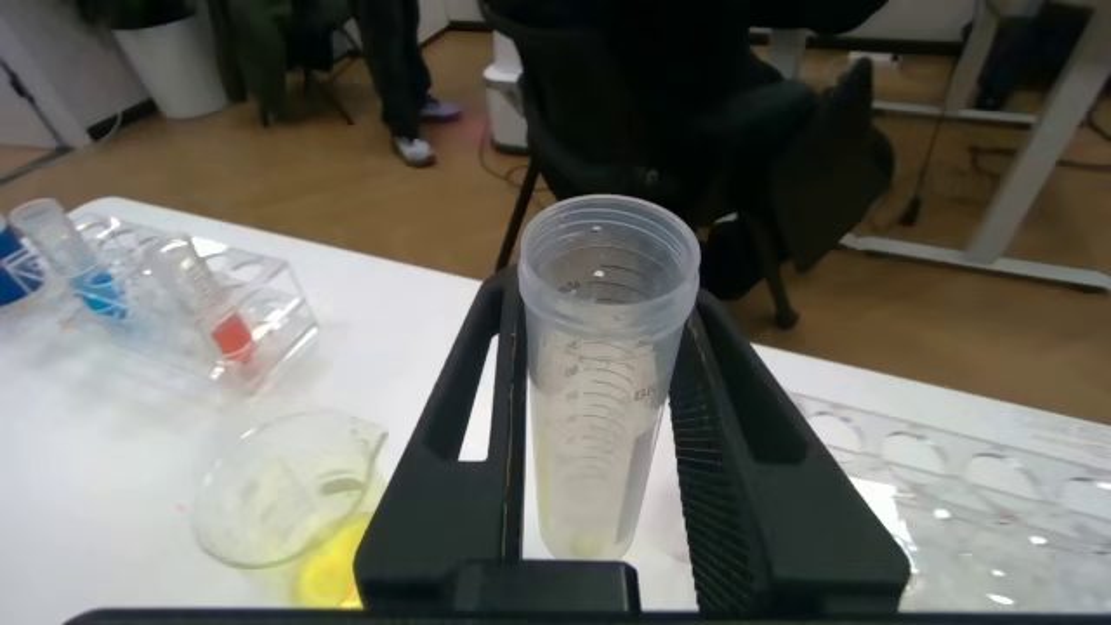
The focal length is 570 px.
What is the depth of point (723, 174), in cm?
90.2
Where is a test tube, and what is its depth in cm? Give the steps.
Pixel: (183, 271)
Endpoints: (162, 241), (248, 363)
Size in pixels = √((248 − 162)² + (363 − 241)²) = 149 px
Actual size ≈ 10.7 cm
Depth = focal length × actual size / size in pixels = 570 × 10.7 / 149 = 40.9 cm
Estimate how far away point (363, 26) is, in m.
1.990
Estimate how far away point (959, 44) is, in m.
2.508
